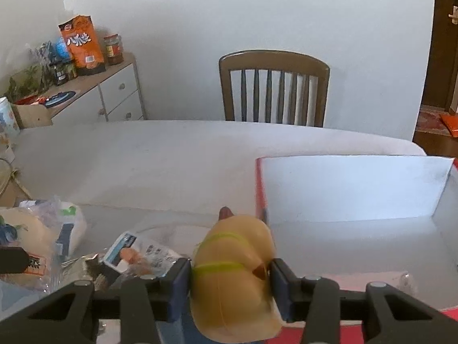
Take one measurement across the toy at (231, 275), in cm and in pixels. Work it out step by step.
Physical size ≈ 3.3 cm
Opposite edges: (191, 279), (267, 272)
Size in the image = √((267 - 191)² + (279 - 272)²) = 76 px
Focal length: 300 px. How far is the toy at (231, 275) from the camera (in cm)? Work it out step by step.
Depth = focal length × physical size / size in the image = 300 × 3.3 / 76 = 13.0 cm
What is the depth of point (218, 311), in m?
0.12
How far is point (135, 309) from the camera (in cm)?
7.4
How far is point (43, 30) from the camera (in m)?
0.99
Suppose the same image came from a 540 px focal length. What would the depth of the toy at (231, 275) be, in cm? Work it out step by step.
Depth = focal length × physical size / size in the image = 540 × 3.3 / 76 = 23.4 cm
